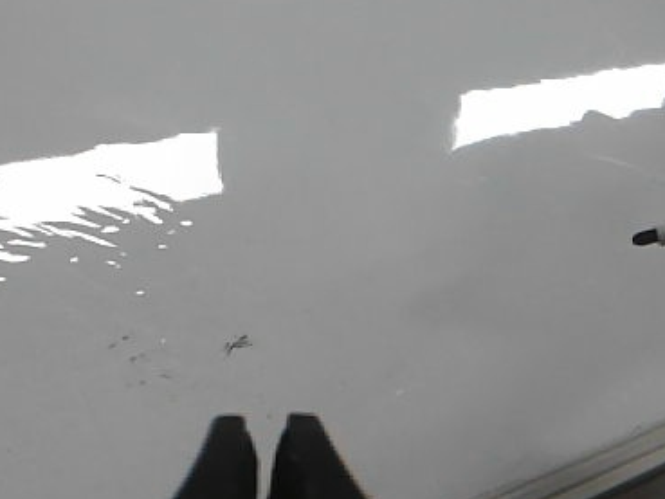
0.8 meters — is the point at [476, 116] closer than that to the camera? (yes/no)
Yes.
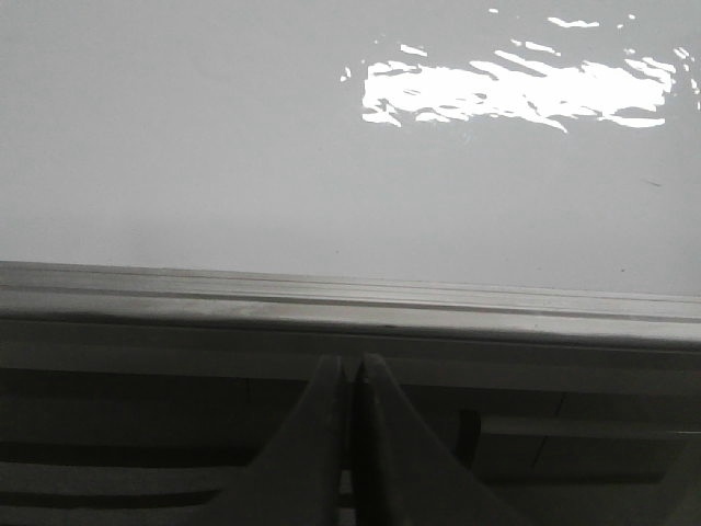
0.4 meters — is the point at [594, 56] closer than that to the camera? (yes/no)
Yes.
